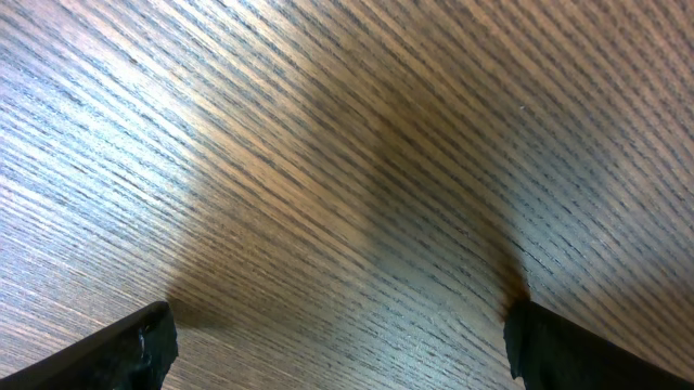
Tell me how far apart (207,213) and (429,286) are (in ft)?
0.199

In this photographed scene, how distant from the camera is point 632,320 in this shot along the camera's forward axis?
0.100 m

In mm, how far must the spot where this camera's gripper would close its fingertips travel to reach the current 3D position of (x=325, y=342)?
15

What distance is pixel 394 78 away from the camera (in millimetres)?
73

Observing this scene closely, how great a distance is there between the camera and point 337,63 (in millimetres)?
72

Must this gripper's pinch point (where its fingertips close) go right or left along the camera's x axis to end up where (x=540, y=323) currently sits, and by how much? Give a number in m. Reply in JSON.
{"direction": "right", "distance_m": 0.048}

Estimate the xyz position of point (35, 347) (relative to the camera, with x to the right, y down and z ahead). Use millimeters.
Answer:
(-97, 47, 108)

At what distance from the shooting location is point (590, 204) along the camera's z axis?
84 mm

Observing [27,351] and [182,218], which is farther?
[27,351]

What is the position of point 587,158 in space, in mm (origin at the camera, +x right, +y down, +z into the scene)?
(55, -9, 80)

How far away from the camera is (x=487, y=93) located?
0.073m

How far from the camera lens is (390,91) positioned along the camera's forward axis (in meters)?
0.074

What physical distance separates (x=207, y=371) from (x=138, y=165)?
0.227 feet

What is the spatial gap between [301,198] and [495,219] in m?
0.047

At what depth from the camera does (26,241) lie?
3.60 inches

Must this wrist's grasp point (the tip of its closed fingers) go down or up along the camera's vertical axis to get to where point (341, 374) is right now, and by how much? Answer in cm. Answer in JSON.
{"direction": "down", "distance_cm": 2.2}

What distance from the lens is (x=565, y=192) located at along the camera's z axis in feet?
0.271

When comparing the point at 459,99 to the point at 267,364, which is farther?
the point at 267,364

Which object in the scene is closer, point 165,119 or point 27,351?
point 165,119

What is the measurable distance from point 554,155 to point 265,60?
6.7 centimetres

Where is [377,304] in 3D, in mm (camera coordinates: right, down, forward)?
(8, 30, 98)

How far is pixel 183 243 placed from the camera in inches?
3.56

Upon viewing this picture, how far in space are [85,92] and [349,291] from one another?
0.078 m

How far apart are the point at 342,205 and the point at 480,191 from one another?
33 mm

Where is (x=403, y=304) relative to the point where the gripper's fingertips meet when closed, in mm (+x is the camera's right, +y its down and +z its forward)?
(16, -3, 2)
